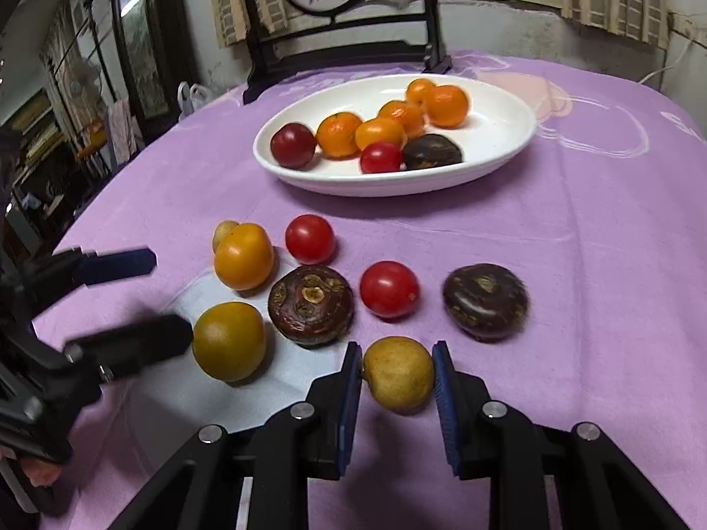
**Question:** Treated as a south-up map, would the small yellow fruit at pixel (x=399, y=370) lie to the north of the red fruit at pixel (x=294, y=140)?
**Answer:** yes

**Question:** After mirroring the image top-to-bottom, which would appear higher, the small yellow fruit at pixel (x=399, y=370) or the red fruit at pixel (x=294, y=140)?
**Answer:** the small yellow fruit

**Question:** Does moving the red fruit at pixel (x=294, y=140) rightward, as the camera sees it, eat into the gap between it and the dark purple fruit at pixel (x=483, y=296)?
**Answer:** yes

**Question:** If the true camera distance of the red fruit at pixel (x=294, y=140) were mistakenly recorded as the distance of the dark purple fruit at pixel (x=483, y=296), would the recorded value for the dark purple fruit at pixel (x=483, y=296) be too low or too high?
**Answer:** too high

